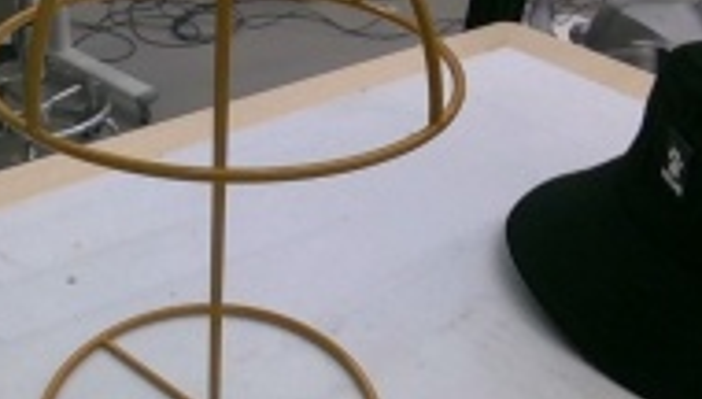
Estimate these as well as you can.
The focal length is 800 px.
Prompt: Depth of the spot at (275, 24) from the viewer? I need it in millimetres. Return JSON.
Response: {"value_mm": 2659}

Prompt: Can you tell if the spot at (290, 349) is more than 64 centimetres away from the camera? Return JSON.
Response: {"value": false}

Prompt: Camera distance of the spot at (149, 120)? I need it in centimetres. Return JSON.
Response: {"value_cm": 194.5}

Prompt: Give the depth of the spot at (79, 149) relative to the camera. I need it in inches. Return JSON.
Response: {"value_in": 8.2}

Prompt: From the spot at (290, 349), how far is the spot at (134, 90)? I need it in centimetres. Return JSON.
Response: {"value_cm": 162.5}

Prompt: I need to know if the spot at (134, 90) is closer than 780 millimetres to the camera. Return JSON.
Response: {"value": false}

